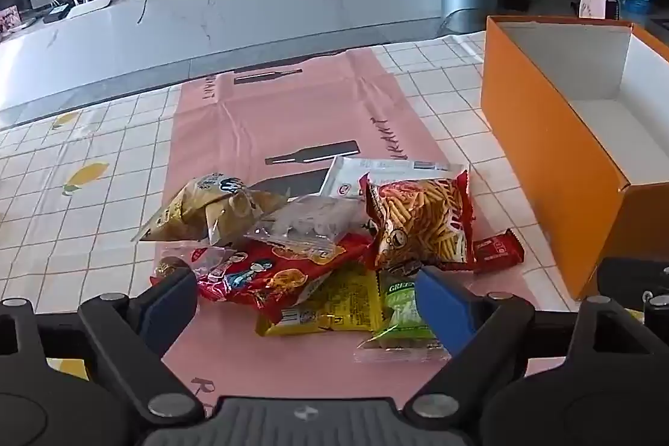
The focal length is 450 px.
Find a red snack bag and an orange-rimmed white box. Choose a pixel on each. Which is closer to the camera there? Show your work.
Red snack bag: pixel (422, 220), depth ≈ 30.3 cm
Orange-rimmed white box: pixel (633, 158), depth ≈ 40.0 cm
Depths: 30.3 < 40.0
Closer: red snack bag
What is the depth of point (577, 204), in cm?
28.1
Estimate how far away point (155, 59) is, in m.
1.722
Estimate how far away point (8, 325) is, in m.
0.076
